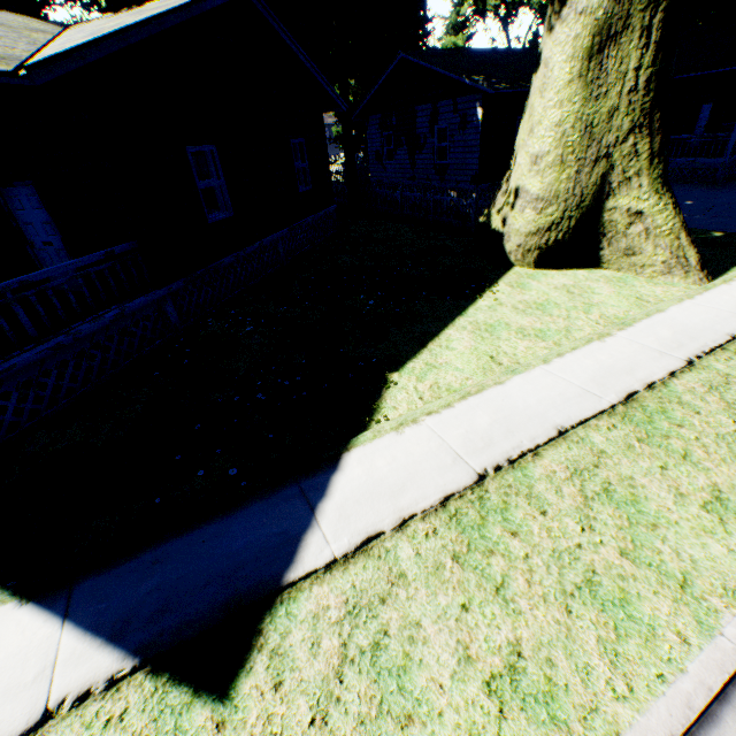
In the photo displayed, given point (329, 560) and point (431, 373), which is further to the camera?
point (431, 373)

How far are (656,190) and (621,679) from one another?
371 inches

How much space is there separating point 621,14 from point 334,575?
11033 millimetres

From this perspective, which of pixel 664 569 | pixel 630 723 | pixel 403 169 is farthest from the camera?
pixel 403 169

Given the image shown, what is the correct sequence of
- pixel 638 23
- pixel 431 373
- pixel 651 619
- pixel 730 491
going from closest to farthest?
pixel 651 619 < pixel 730 491 < pixel 431 373 < pixel 638 23

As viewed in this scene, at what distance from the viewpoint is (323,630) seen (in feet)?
9.47

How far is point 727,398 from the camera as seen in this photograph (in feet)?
15.4

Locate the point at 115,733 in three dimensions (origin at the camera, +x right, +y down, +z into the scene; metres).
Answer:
(-1.70, 2.46, 2.48)

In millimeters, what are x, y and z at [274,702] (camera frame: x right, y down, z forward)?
(-648, 2309, 2543)

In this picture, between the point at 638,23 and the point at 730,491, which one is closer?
the point at 730,491

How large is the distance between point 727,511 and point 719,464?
658mm

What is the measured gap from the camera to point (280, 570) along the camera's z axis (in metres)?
3.33

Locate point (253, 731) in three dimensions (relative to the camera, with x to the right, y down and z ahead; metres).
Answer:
(-0.75, 2.40, 2.42)

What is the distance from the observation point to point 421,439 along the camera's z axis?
459 centimetres

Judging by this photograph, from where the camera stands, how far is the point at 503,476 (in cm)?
398

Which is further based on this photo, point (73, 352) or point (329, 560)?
point (73, 352)

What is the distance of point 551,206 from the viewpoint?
8.96m

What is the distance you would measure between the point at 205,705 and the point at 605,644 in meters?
2.86

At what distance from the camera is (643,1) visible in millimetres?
7070

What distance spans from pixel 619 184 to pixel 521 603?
30.2 ft

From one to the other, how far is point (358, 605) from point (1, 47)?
357 inches

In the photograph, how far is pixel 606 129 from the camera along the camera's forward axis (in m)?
8.04

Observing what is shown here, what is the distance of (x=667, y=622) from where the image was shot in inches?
107
